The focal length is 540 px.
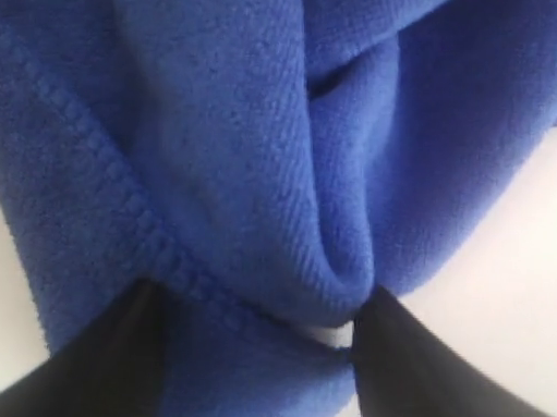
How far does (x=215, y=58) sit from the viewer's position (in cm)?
10.5

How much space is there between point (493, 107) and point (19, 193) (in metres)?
0.114

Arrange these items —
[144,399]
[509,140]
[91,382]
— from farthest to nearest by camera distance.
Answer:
[509,140], [144,399], [91,382]

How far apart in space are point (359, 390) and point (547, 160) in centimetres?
7.7

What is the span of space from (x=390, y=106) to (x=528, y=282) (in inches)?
2.34

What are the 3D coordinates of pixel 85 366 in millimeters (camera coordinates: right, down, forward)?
(-29, 24, 81)

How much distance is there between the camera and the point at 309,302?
0.357 ft

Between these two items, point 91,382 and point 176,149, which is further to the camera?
point 176,149

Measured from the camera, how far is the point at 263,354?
113 millimetres

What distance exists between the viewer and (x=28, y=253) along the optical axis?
0.123 m

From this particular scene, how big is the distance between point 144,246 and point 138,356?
2.5 centimetres

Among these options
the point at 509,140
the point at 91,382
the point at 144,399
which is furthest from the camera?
the point at 509,140

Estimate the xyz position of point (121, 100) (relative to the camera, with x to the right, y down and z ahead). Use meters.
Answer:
(-0.037, -0.025, 0.123)

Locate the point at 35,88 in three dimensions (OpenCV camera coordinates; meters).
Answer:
(-0.055, -0.027, 0.119)

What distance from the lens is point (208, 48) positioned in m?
0.105

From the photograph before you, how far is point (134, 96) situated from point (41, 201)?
3.2 centimetres

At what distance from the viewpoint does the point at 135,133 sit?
0.122 metres

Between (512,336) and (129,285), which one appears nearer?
(129,285)

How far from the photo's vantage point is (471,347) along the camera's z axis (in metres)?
0.152

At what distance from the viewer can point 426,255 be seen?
0.134 metres

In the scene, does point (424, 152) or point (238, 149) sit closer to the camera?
point (238, 149)

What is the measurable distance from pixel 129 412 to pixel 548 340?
0.366ft

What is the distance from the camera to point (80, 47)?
0.125 m
